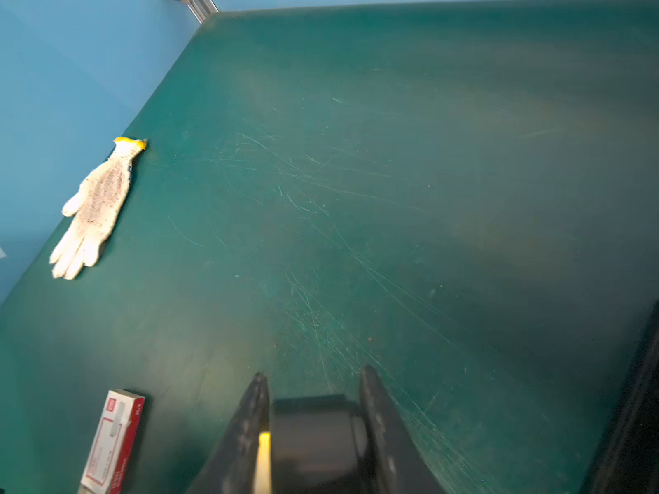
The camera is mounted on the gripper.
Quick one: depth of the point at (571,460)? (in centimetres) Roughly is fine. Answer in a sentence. The point at (571,460) has a depth from the camera of 16 centimetres.
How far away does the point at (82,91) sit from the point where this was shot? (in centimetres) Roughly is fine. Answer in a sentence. The z-distance from the camera to the point at (82,91) is 42 centimetres.
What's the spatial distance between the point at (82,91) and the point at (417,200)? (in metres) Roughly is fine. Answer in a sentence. Taking depth into account, the point at (82,91) and the point at (417,200) are 0.57 metres apart.
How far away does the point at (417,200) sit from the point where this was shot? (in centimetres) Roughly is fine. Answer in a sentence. Seen from the camera, the point at (417,200) lies at a depth of 23 centimetres.
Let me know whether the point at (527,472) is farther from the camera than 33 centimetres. no
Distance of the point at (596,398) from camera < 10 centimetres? no
